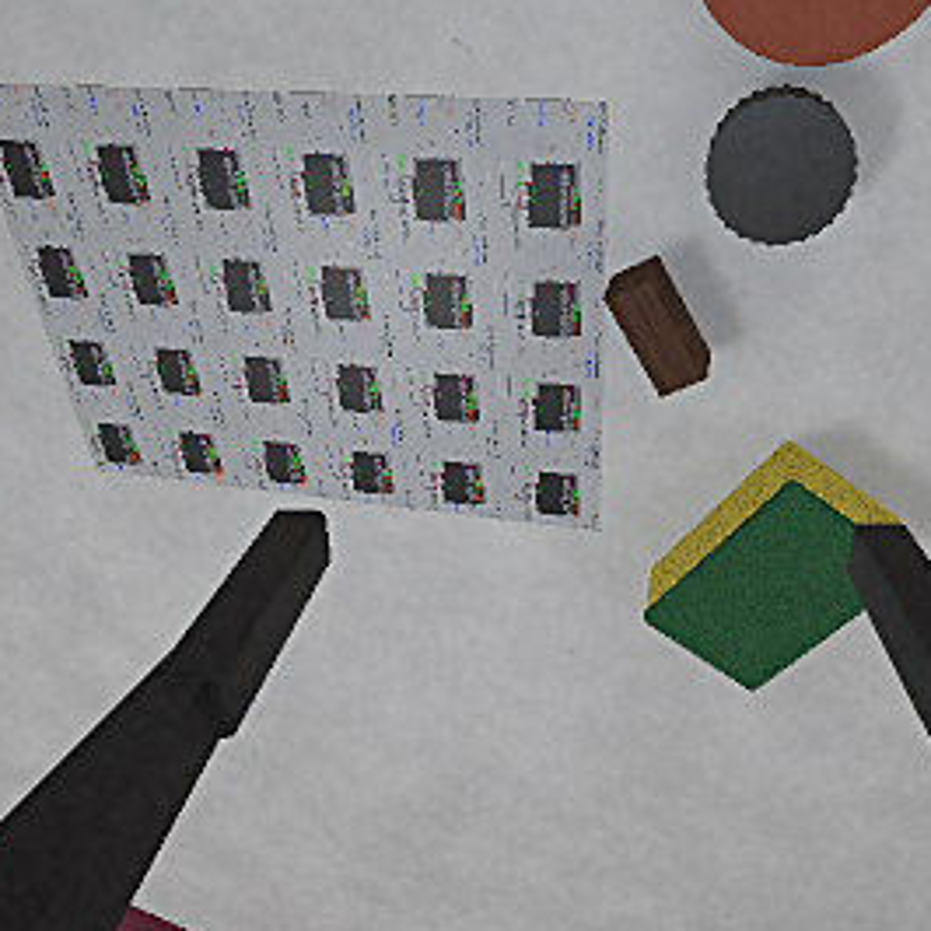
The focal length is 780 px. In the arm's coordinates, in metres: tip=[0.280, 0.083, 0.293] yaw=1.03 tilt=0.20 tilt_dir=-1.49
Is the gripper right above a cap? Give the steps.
Cap: at (782, 166)
Where the gripper would land: (689, 169)
Gap right in the image ≈ 0.034 m
Gap up in the image ≈ 0.010 m
Image right, in the arm's axes = (cos(yaw), sin(yaw)) = (cos(1.03), sin(1.03)) = (0.515, 0.857)
Image up, in the arm's axes = (-sin(yaw), cos(yaw)) = (-0.857, 0.515)
Move = gap right · image right + gap up · image up = 0.034 · (0.515, 0.857) + 0.010 · (-0.857, 0.515) = (0.009, 0.034) m
Goal = tip + move = (0.280, 0.083) + (0.009, 0.034) = (0.289, 0.117) m
Distance to move = √(0.009² + 0.034²) = 0.035 m
Lined up (within 0.02 m)? 0.035 ≥ 0.02, so no
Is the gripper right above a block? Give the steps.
Block: at (659, 327)
Where the gripper would land: (689, 169)
Gap right in the image ≈ -0.005 m
Gap up in the image ≈ -0.056 m
Image right, in the arm's axes = (cos(yaw), sin(yaw)) = (cos(1.03), sin(1.03)) = (0.515, 0.857)
Image up, in the arm's axes = (-sin(yaw), cos(yaw)) = (-0.857, 0.515)
Move = gap right · image right + gap up · image up = -0.005 · (0.515, 0.857) + (-0.056) · (-0.857, 0.515) = (0.045, -0.033) m
Goal = tip + move = (0.280, 0.083) + (0.045, -0.033) = (0.325, 0.050) m
Distance to move = √(0.045² + (-0.033)²) = 0.056 m
Lined up (within 0.02 m)? 0.056 ≥ 0.02, so no
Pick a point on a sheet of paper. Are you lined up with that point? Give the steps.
Sheet of paper: at (320, 288)
Where the gripper would land: (689, 169)
Gap right in the image ≈ -0.168 m
Gap up in the image ≈ -0.062 m
Image right, in the arm's axes = (cos(yaw), sin(yaw)) = (cos(1.03), sin(1.03)) = (0.515, 0.857)
Image up, in the arm's axes = (-sin(yaw), cos(yaw)) = (-0.857, 0.515)
Move = gap right · image right + gap up · image up = -0.168 · (0.515, 0.857) + (-0.062) · (-0.857, 0.515) = (-0.033, -0.176) m
Goal = tip + move = (0.280, 0.083) + (-0.033, -0.176) = (0.247, -0.093) m
Distance to move = √((-0.033)² + (-0.176)²) = 0.179 m
Lined up (within 0.02 m)? 0.179 ≥ 0.02, so no
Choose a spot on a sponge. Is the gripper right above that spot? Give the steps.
Sponge: at (764, 568)
Where the gripper would land: (689, 169)
Gap right in the image ≈ 0.049 m
Gap up in the image ≈ -0.163 m
Image right, in the arm's axes = (cos(yaw), sin(yaw)) = (cos(1.03), sin(1.03)) = (0.515, 0.857)
Image up, in the arm's axes = (-sin(yaw), cos(yaw)) = (-0.857, 0.515)
Move = gap right · image right + gap up · image up = 0.049 · (0.515, 0.857) + (-0.163) · (-0.857, 0.515) = (0.165, -0.042) m
Goal = tip + move = (0.280, 0.083) + (0.165, -0.042) = (0.445, 0.041) m
Distance to move = √(0.165² + (-0.042)²) = 0.170 m
Lined up (within 0.02 m)? 0.170 ≥ 0.02, so no
